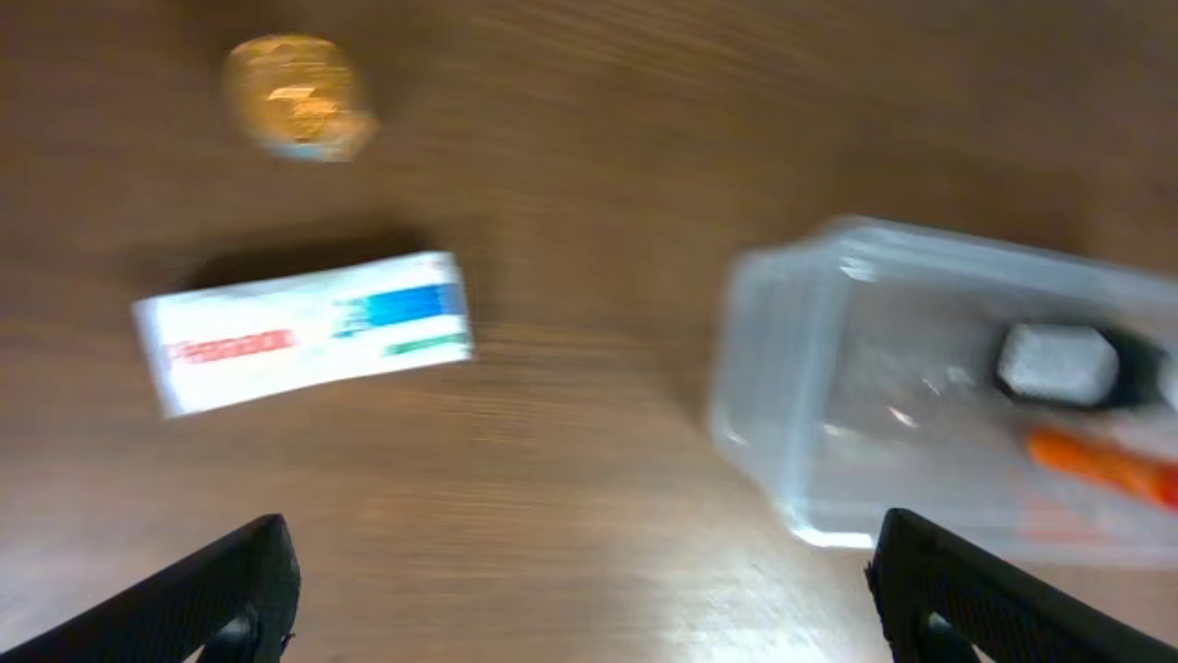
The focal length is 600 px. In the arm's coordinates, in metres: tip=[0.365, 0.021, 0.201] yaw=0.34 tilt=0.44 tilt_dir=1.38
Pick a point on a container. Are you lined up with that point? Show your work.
Container: at (866, 422)
Where the gripper would land: (489, 365)
Gap right in the image ≈ 0.226 m
Gap up in the image ≈ -0.040 m
Image right, in the arm's axes = (cos(yaw), sin(yaw)) = (cos(0.34), sin(0.34)) = (0.943, 0.333)
Image up, in the arm's axes = (-sin(yaw), cos(yaw)) = (-0.333, 0.943)
Move = gap right × image right + gap up × image up = 0.226 × (0.943, 0.333) + (-0.040) × (-0.333, 0.943) = (0.226, 0.038) m
New position = tip + move = (0.365, 0.021) + (0.226, 0.038) = (0.591, 0.059) m
Distance to move = √(0.226² + 0.038²) = 0.229 m
Lined up (within 0.02 m)? 0.229 ≥ 0.02, so no
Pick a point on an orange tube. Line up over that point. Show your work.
Orange tube: at (1107, 466)
Where the gripper would land: (489, 365)
Gap right in the image ≈ 0.362 m
Gap up in the image ≈ -0.062 m
Image right, in the arm's axes = (cos(yaw), sin(yaw)) = (cos(0.34), sin(0.34)) = (0.943, 0.333)
Image up, in the arm's axes = (-sin(yaw), cos(yaw)) = (-0.333, 0.943)
Move = gap right × image right + gap up × image up = 0.362 × (0.943, 0.333) + (-0.062) × (-0.333, 0.943) = (0.362, 0.062) m
New position = tip + move = (0.365, 0.021) + (0.362, 0.062) = (0.727, 0.083) m
Distance to move = √(0.362² + 0.062²) = 0.367 m
Lined up already (within 0.02 m)? 0.367 ≥ 0.02, so no
